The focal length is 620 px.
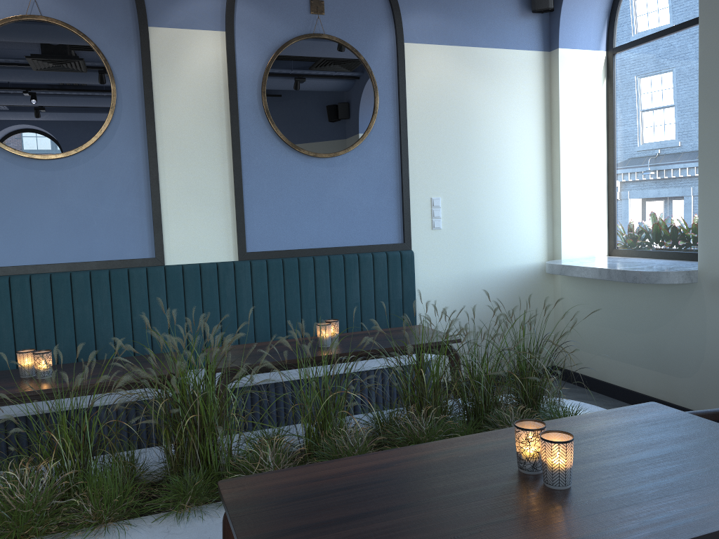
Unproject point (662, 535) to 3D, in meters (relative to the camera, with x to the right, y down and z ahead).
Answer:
(0.60, 0.53, 1.24)

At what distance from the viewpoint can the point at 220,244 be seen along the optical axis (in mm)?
4217

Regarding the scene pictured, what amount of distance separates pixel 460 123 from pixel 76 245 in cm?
287

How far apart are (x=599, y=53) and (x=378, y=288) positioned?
268cm

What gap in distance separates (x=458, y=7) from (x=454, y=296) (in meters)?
2.21

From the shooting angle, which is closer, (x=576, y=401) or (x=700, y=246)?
(x=576, y=401)

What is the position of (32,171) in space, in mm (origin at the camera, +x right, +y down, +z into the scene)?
(-1992, -597, 3795)

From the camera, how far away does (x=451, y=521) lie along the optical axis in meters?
1.33

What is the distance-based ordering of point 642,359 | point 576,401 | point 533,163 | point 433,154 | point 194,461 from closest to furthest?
1. point 194,461
2. point 576,401
3. point 642,359
4. point 433,154
5. point 533,163

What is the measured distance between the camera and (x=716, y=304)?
12.3ft

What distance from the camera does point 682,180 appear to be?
451 centimetres

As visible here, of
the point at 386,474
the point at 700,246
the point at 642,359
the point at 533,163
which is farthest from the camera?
the point at 533,163

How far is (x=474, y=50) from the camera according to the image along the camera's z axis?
479 centimetres

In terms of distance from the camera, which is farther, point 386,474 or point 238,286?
point 238,286

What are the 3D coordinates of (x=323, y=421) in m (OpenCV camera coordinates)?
(-0.13, 0.57, 2.32)

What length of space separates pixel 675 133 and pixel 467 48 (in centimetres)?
165

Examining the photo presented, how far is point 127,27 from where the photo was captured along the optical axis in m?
3.93

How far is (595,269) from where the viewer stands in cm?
428

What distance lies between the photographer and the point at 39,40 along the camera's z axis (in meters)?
3.75

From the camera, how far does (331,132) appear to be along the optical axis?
442 centimetres

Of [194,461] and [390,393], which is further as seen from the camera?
[390,393]

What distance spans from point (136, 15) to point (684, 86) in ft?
12.4

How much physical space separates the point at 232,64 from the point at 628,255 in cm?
338
